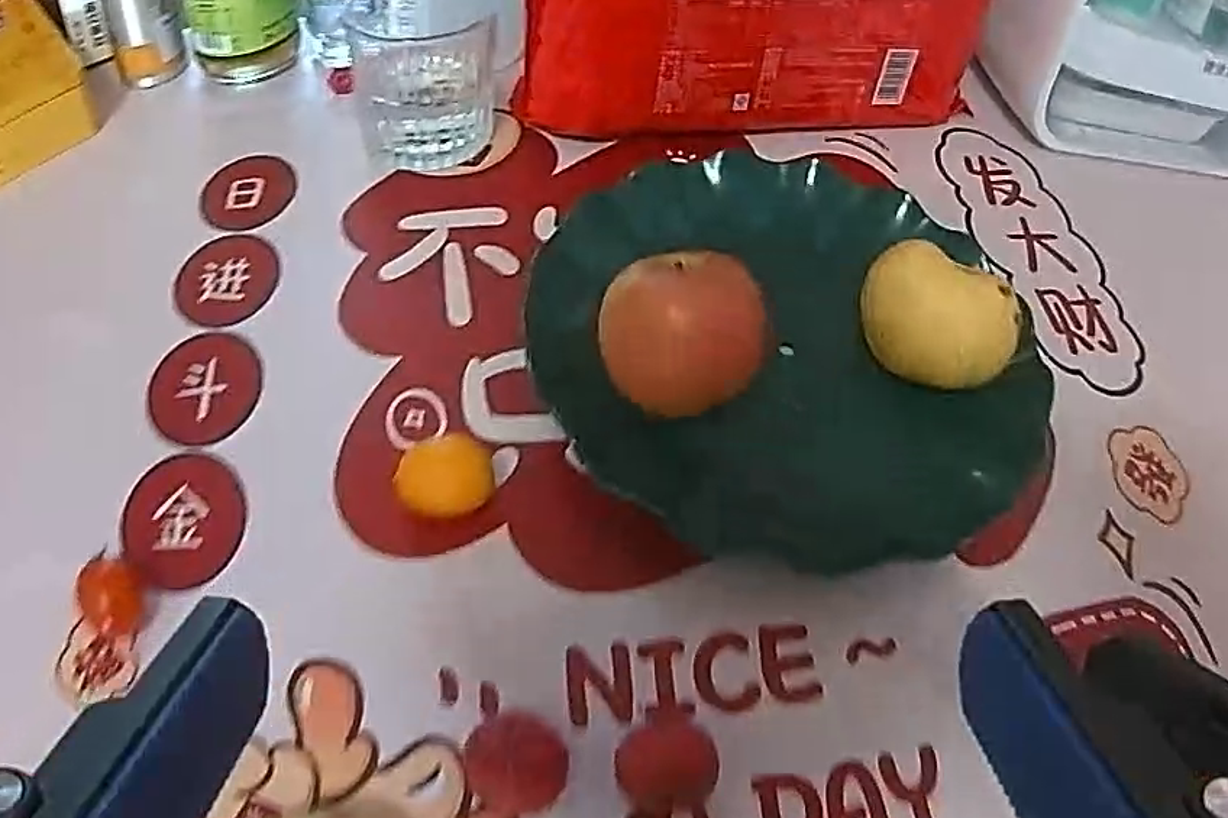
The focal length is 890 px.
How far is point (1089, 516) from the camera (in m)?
0.357
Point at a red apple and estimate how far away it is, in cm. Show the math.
Position in the image: (684, 320)
Edge pixels: (600, 347), (768, 320)
Apparent span = sqrt((768 - 600)^2 + (347 - 320)^2) = 170 px
True span ≈ 6.6 cm
Distance = focal length * true span / apparent span = 890 * 6.6 / 170 = 34.6 cm
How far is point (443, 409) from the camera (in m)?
0.369
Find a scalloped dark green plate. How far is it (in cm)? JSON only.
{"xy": [837, 465], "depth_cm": 35.7}
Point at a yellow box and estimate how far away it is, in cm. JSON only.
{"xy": [0, 78], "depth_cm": 43.6}
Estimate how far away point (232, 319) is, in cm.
39.1
